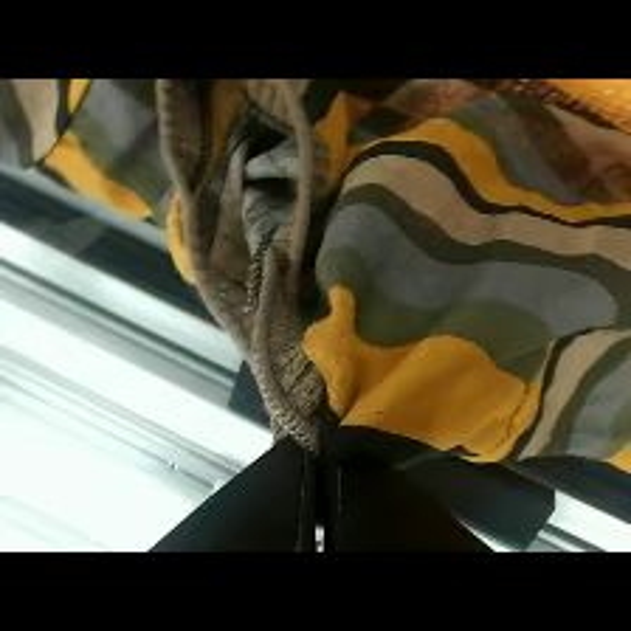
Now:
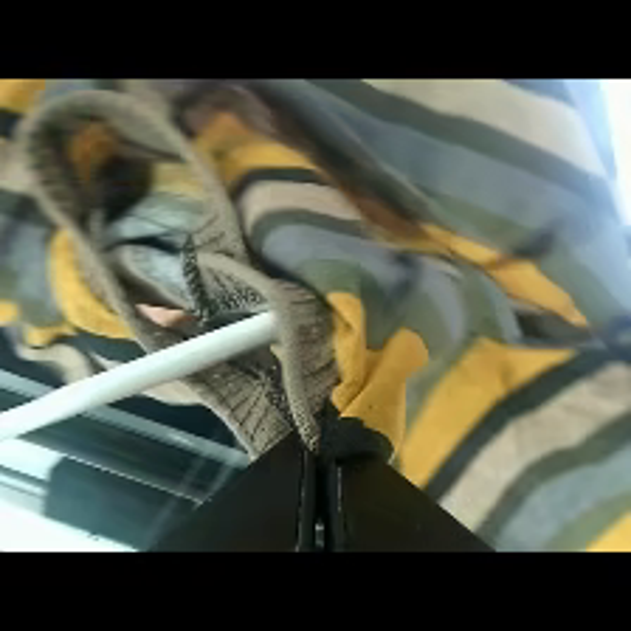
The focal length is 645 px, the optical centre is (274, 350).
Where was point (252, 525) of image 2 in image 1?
on the gripper
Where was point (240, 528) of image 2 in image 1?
on the gripper
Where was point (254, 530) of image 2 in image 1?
on the gripper
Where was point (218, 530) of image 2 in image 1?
on the gripper
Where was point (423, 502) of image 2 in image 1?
on the gripper
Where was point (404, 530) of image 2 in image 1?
on the gripper
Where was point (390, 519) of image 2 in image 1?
on the gripper
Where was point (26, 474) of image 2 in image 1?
[222, 375]
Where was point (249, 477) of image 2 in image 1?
on the gripper
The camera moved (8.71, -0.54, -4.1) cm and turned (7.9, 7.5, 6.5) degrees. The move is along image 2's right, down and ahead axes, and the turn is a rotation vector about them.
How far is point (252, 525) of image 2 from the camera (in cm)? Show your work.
Match in image 1: it moves with the camera, so can't triangulate
Depth: about 10.8 cm
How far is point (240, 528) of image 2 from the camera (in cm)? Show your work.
Match in image 1: it moves with the camera, so can't triangulate
Depth: about 10.6 cm
